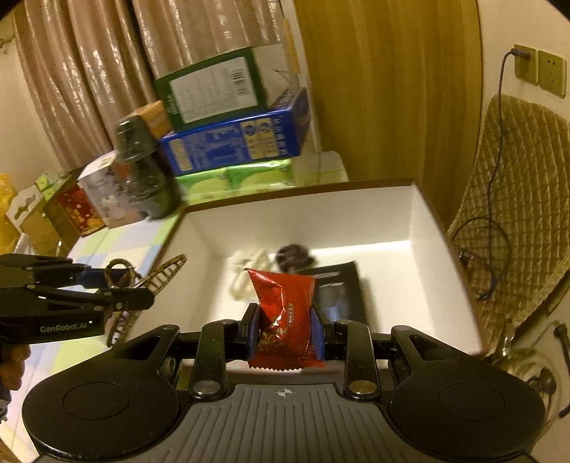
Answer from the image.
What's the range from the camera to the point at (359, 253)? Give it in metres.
0.381
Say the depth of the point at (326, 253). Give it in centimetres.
39.6
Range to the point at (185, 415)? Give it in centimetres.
4.7
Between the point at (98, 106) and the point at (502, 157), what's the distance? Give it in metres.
1.883
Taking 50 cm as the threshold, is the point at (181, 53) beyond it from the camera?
yes
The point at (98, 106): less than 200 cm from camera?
yes
